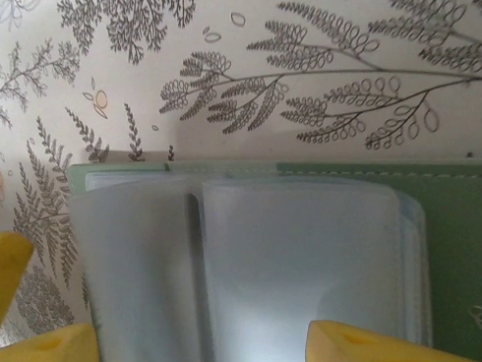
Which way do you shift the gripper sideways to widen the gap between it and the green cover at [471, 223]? left
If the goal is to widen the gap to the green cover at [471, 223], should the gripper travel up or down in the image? down
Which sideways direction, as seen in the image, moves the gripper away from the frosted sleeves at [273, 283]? left
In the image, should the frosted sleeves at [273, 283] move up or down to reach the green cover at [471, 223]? up
